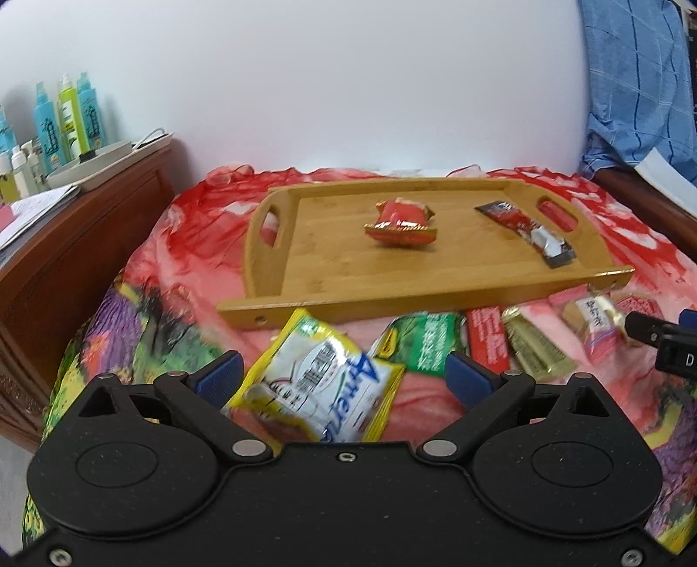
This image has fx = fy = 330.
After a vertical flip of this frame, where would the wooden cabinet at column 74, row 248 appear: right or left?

Left.

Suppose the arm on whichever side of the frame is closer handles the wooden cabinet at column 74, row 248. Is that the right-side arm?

No.

